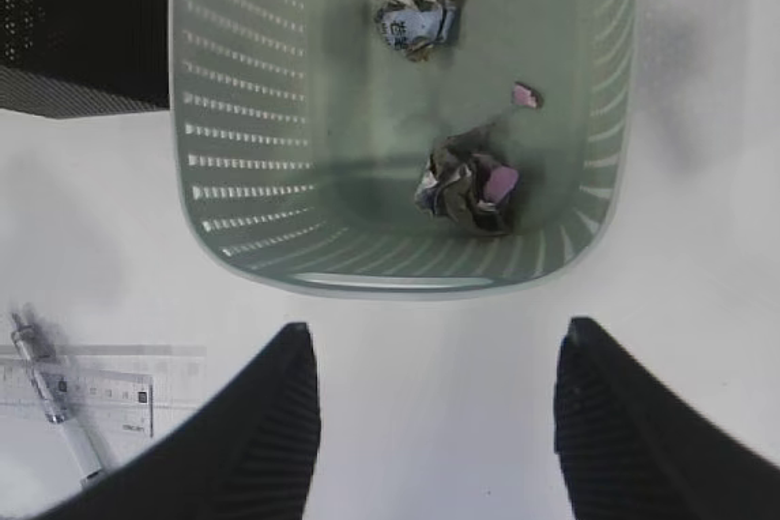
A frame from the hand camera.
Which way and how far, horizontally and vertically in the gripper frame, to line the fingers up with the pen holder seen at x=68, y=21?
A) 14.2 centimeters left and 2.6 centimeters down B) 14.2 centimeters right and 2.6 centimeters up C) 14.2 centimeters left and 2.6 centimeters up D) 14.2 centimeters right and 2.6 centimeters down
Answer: C
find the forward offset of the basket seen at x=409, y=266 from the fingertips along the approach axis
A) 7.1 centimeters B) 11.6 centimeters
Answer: B
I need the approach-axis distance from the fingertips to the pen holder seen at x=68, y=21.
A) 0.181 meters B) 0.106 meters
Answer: A
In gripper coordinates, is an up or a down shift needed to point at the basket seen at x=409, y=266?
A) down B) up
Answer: A
